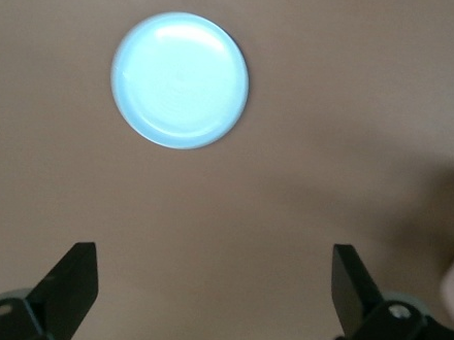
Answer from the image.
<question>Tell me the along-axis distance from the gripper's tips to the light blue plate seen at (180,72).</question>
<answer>40.4 cm</answer>
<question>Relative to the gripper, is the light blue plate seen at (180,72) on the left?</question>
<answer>yes</answer>
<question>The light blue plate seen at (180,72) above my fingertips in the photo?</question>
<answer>yes</answer>
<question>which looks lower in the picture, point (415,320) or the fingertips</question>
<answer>point (415,320)</answer>
